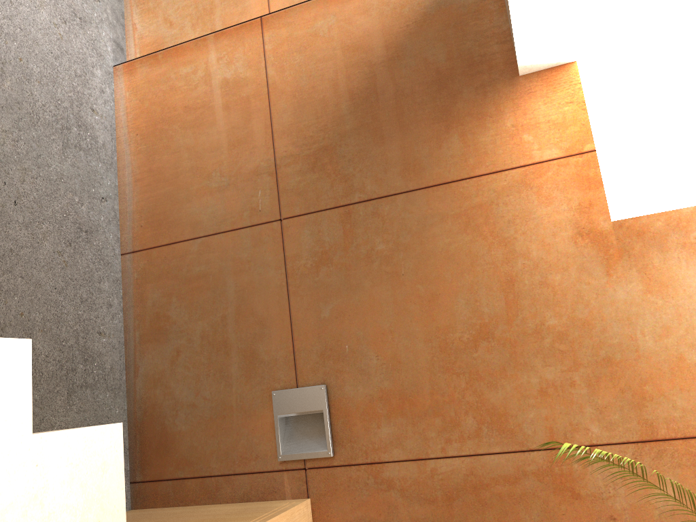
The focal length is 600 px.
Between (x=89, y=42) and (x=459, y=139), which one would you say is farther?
(x=89, y=42)

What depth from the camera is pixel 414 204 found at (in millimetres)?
2272

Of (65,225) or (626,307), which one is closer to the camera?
(626,307)

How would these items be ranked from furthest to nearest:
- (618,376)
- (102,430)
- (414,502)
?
(414,502) > (618,376) > (102,430)

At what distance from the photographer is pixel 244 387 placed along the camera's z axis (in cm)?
239

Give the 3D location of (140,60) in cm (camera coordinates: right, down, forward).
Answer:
(-98, -94, 283)

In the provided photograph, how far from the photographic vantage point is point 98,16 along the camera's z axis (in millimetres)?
2850

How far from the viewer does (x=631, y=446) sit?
191 centimetres

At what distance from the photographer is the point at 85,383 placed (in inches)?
92.8

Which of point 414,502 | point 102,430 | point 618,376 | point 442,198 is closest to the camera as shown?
point 102,430

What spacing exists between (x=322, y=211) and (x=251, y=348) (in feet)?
2.02

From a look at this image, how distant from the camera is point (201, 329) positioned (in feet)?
8.17

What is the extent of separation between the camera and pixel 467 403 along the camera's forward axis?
2.09 metres

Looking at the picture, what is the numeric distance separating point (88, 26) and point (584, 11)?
214cm

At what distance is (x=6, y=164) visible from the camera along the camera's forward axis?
219 cm

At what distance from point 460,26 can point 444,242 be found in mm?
846

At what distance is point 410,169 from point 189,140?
1.03 m

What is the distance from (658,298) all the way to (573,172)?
0.50 meters

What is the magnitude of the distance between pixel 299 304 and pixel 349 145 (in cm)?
66

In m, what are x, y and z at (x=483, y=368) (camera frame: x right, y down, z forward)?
(0.47, 0.37, 2.09)

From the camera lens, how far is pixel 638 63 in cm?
223

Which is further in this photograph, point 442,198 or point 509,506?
point 442,198

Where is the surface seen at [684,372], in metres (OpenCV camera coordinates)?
(1.05, 0.35, 1.89)
